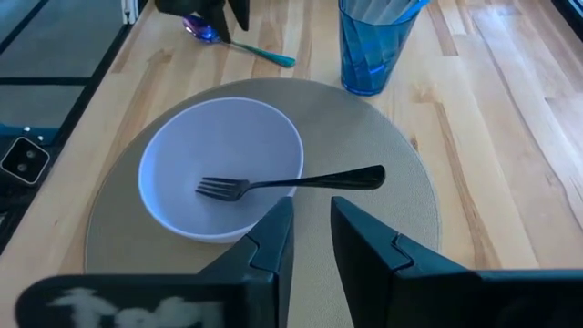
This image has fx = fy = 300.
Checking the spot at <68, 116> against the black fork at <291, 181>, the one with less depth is the black fork at <291, 181>.
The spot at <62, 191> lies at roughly 35 cm from the camera.
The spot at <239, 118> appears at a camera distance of 31 cm.
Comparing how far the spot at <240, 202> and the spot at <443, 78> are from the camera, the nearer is the spot at <240, 202>.
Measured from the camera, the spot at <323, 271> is 28 cm away.
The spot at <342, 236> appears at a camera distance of 9 cm.
